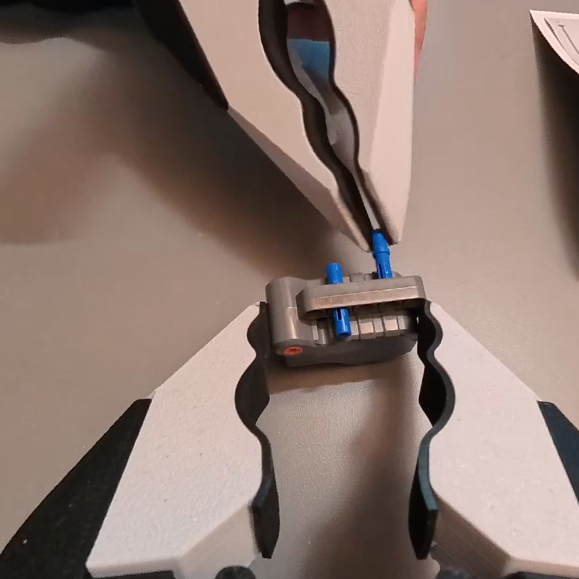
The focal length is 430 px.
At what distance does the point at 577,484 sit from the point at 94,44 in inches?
11.22

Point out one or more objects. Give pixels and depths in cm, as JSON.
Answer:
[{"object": "dark grey lego block", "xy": [345, 332], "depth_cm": 12.7}, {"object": "bare grey desk", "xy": [56, 222], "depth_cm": 20.0}, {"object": "longer blue pin", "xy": [381, 258], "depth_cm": 13.9}]

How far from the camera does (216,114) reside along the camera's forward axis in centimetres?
22.7

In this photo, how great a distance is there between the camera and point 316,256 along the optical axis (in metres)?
0.184

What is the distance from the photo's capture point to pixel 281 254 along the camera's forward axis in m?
0.186

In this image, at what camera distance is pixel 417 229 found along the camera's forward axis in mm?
188

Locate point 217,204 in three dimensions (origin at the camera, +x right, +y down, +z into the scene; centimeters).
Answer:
(-2.9, -3.5, 20.0)

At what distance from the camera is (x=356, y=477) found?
140mm

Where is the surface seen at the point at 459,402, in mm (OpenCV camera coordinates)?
(37, 24, 84)

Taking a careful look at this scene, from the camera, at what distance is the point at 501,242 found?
18.2 cm

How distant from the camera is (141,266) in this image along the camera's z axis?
18.7cm

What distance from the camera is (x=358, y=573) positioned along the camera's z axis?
4.92 inches

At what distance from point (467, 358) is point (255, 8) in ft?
0.384
